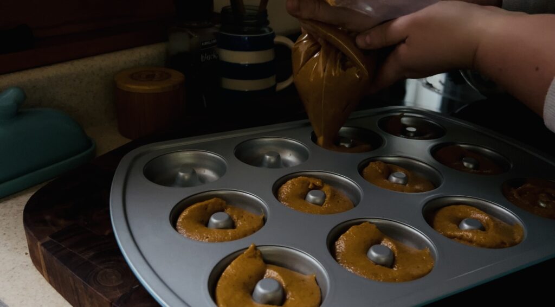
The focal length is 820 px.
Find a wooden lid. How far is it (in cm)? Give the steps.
Pixel: (148, 79)
Edges: (114, 80), (184, 79)
Size in pixels = √((184 - 114)² + (80 - 79)²) = 70 px
Actual size ≈ 8.1 cm
Depth = focal length × actual size / size in pixels = 820 × 8.1 / 70 = 94.9 cm
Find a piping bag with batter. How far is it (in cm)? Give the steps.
Pixel: (330, 80)
Edges: (323, 23), (338, 149)
Size in pixels = √((338 - 323)² + (149 - 23)²) = 127 px
Actual size ≈ 13.3 cm
Depth = focal length × actual size / size in pixels = 820 × 13.3 / 127 = 85.9 cm
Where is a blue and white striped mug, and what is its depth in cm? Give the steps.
Pixel: (249, 53)
Edges: (230, 6), (258, 92)
Size in pixels = √((258 - 230)² + (92 - 6)²) = 90 px
Actual size ≈ 11.1 cm
Depth = focal length × actual size / size in pixels = 820 × 11.1 / 90 = 101.1 cm
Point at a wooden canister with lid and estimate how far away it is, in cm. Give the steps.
Pixel: (148, 100)
Edges: (117, 125), (182, 74)
Size in pixels = √((182 - 117)² + (125 - 74)²) = 83 px
Actual size ≈ 9.5 cm
Depth = focal length × actual size / size in pixels = 820 × 9.5 / 83 = 93.9 cm
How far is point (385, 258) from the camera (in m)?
0.75
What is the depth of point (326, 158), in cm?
87.3
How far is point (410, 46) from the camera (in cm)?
82.6
